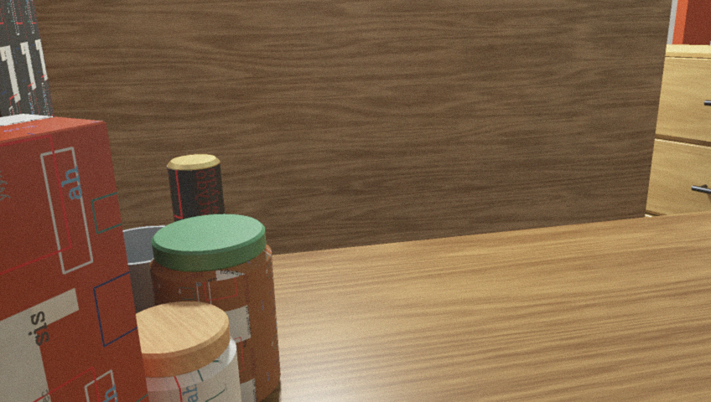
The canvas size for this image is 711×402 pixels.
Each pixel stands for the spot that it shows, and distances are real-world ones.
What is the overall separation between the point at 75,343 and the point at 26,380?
23 millimetres

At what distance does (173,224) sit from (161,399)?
0.15 metres

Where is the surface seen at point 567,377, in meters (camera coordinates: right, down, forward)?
(0.163, 0.136, 0.456)

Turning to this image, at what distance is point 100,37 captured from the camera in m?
0.87

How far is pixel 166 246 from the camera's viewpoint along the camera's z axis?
392mm

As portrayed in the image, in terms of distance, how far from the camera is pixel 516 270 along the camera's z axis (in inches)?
25.48

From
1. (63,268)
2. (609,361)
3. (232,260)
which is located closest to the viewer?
(63,268)

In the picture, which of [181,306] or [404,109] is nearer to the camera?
[181,306]

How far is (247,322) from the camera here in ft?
1.33

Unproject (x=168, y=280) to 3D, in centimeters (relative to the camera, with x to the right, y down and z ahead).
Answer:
(-12.4, 5.3, 39.0)

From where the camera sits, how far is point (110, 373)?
269 mm

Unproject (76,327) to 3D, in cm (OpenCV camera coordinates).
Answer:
(-11.8, 5.4, 25.1)

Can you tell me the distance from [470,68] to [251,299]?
28.03 inches

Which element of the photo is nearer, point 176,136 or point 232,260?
point 232,260

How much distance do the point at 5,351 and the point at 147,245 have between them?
0.33 m

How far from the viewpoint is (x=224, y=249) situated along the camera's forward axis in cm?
38.7

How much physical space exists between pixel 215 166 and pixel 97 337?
1.161 feet

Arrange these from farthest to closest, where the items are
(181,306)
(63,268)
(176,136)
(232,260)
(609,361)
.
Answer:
(176,136) > (609,361) > (232,260) > (181,306) > (63,268)

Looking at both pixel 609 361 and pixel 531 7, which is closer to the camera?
pixel 609 361

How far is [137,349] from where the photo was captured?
0.923ft

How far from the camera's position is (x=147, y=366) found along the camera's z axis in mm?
315

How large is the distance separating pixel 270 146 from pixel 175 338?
2.165ft

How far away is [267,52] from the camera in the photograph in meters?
0.92
